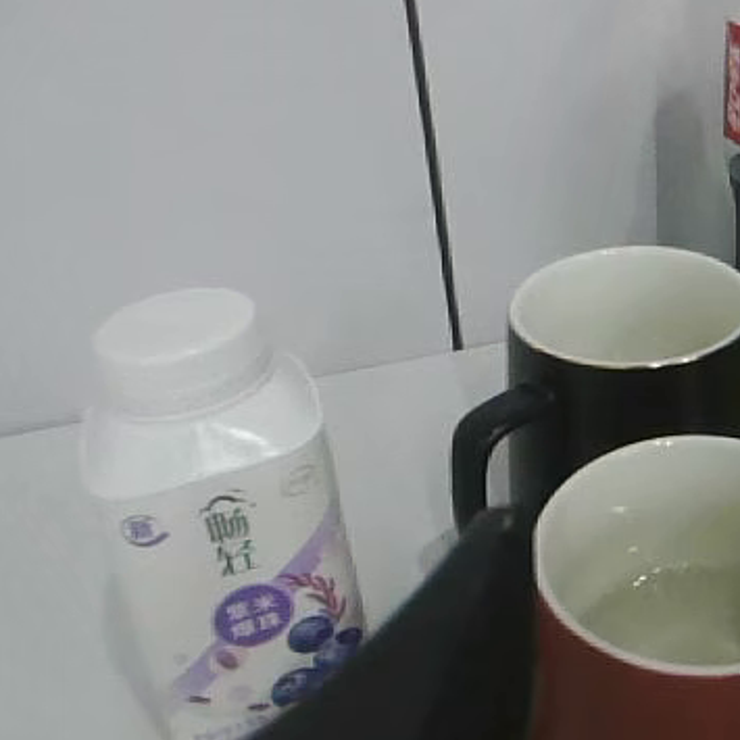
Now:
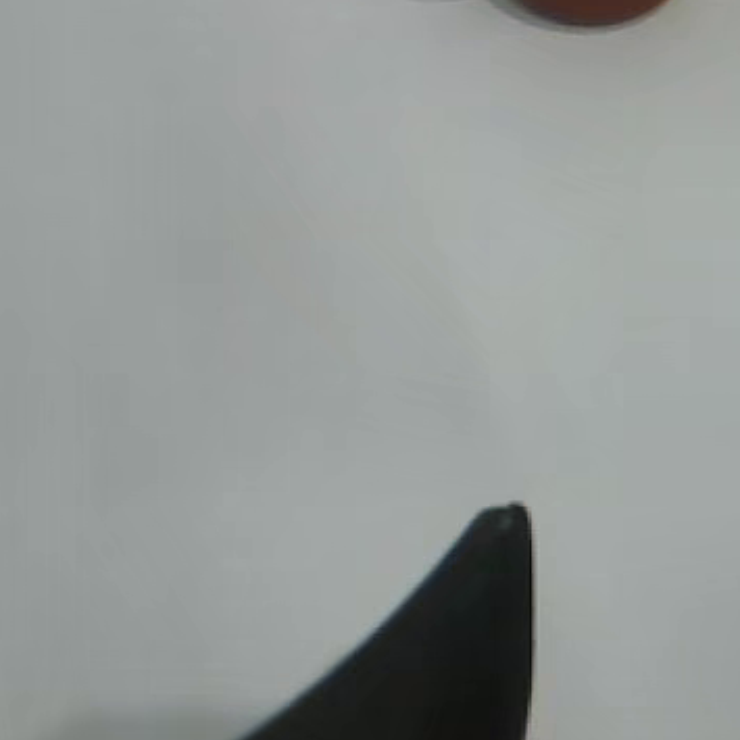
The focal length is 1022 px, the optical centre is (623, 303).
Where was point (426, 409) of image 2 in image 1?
out of view
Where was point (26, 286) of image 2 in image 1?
out of view
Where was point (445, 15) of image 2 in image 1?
out of view
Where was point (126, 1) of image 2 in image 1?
out of view
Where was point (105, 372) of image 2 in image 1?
out of view
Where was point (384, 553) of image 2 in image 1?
out of view
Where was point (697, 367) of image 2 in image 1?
out of view
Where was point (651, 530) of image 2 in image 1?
out of view
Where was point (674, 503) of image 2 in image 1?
out of view
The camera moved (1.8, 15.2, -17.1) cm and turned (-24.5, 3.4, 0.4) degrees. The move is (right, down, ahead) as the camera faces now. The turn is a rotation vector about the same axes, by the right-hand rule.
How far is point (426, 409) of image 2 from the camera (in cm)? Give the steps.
In image 1: out of view, so can't triangulate
Depth ≈ 32.9 cm
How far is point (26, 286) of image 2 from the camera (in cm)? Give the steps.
In image 1: out of view, so can't triangulate
Depth ≈ 36.1 cm
